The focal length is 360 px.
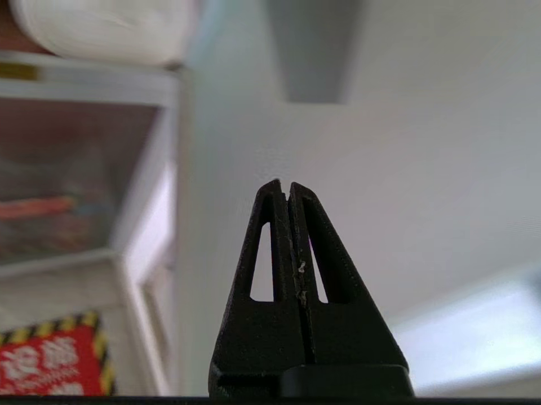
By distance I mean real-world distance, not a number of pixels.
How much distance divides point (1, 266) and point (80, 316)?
1.098 feet

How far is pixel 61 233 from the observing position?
101.1 cm

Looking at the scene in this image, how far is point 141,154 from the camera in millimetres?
860

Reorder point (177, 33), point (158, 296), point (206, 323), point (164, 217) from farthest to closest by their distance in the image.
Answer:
point (158, 296)
point (164, 217)
point (177, 33)
point (206, 323)

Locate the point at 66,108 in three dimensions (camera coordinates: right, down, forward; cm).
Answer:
(-37.6, -17.3, 65.5)

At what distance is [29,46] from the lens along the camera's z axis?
0.569 meters

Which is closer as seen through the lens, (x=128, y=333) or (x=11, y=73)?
(x=11, y=73)

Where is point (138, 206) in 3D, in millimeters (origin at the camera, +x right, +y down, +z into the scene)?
(-389, 11, 1059)

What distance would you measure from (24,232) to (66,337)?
0.469m

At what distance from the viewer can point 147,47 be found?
0.654 meters

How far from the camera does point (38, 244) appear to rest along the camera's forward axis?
1.012 m

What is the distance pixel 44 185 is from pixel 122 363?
74.2 centimetres

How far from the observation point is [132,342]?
4.251 ft

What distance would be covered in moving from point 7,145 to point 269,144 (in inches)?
22.22

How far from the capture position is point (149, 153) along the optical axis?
0.869 m

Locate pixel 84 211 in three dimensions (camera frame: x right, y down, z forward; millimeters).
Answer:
(-505, 25, 968)

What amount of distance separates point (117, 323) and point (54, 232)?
0.475 m

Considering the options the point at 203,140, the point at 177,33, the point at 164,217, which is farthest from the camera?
the point at 164,217

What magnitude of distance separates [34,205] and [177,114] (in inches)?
20.09

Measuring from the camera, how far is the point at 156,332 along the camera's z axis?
1.168 m

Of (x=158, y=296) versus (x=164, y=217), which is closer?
(x=164, y=217)

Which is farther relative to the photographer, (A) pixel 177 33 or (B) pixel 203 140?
(A) pixel 177 33

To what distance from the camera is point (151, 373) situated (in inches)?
46.96
